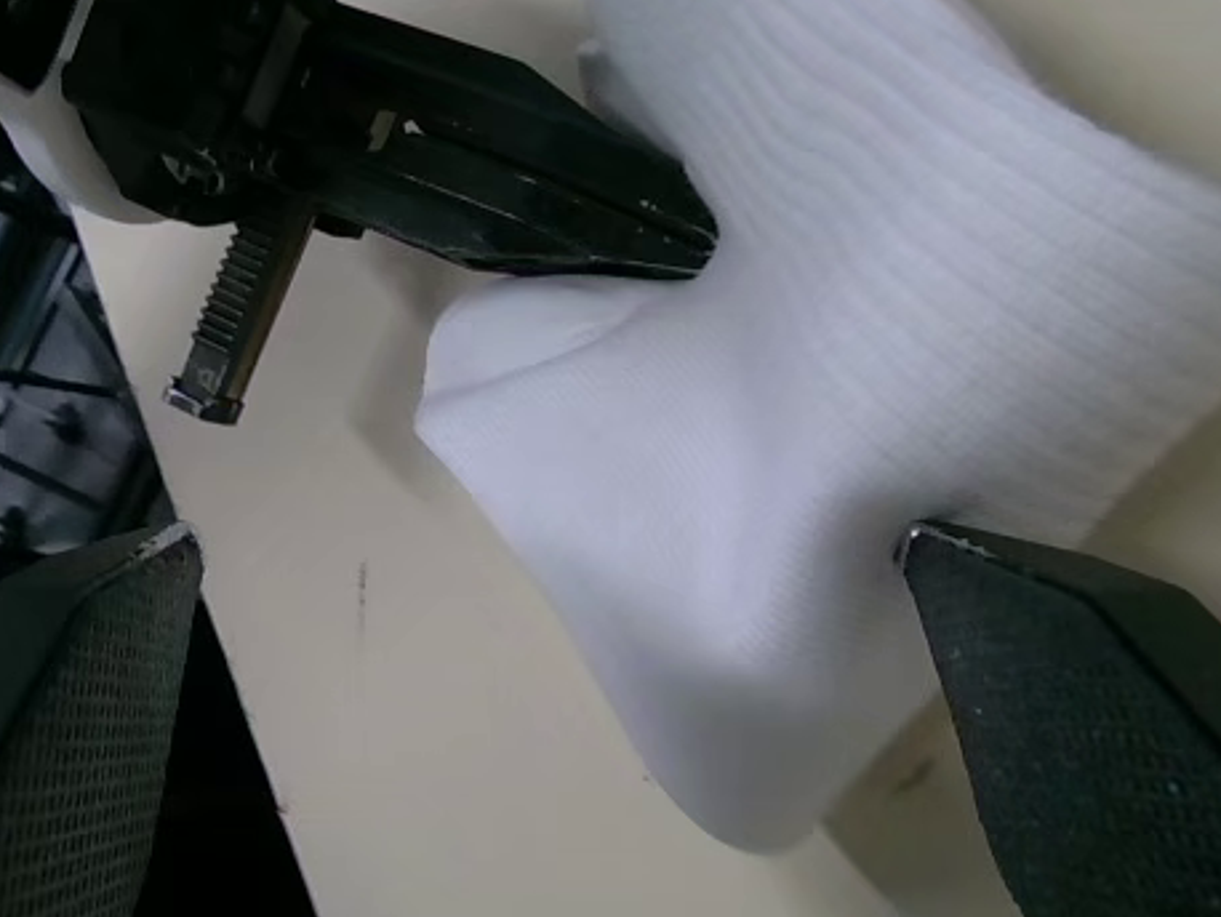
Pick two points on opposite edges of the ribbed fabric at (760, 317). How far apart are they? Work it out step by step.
True size ≈ 8.1 cm
Edge pixels: (523, 559), (1015, 59)
Size in pixels = sqrt((1015 - 523)^2 + (559 - 59)^2) = 701 px
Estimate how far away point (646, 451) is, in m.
0.131
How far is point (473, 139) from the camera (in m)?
0.166
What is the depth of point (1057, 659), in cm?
7.6
